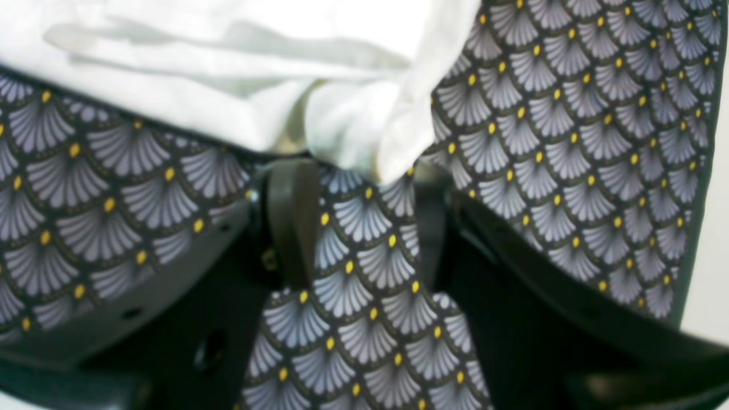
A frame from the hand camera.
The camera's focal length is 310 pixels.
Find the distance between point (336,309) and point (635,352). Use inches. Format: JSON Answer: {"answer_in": 5.2}
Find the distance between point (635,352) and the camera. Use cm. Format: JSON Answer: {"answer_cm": 4.4}
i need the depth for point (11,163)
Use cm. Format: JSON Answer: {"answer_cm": 13.1}
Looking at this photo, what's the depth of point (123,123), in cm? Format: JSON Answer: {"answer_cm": 14.0}
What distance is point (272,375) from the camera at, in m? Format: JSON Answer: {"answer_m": 0.154}
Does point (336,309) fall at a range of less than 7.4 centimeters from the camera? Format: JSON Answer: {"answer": false}
